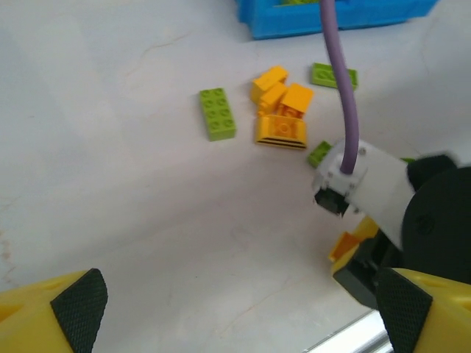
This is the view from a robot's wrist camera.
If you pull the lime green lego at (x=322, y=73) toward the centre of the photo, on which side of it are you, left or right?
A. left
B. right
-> A
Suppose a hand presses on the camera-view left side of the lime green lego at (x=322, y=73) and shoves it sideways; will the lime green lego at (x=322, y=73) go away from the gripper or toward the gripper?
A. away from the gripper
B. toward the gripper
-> A
